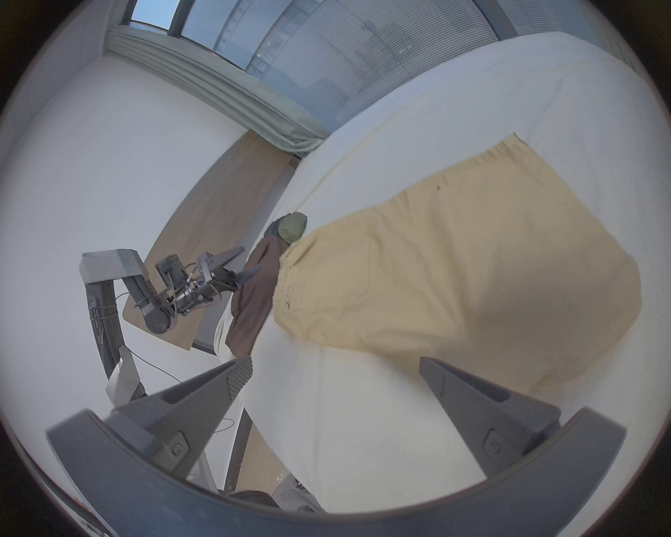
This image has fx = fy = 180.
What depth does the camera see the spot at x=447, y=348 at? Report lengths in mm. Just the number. 142
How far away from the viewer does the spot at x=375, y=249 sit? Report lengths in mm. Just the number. 246
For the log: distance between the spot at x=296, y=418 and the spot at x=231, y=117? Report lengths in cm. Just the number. 164
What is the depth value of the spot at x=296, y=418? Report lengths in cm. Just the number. 22
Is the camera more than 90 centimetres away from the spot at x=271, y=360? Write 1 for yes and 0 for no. 0
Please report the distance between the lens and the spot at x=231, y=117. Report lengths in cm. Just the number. 95
